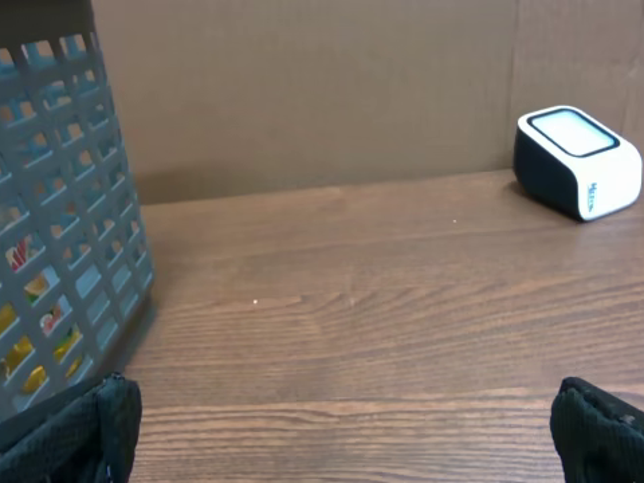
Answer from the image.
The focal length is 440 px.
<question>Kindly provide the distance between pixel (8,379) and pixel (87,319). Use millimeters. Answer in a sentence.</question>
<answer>The vector from pixel (8,379) to pixel (87,319) has a length of 65 millimeters.</answer>
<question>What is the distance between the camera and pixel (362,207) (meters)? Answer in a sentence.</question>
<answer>The z-distance from the camera to pixel (362,207) is 0.555 meters.</answer>
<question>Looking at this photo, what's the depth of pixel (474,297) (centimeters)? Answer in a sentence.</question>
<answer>Seen from the camera, pixel (474,297) lies at a depth of 37.1 centimeters.</answer>
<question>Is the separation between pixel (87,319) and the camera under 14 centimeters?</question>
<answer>No</answer>
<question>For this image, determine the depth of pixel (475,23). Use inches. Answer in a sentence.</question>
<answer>Pixel (475,23) appears at a camera distance of 20.1 inches.</answer>
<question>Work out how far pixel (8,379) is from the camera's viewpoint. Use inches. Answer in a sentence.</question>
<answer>In this image, the depth of pixel (8,379) is roughly 9.0 inches.</answer>
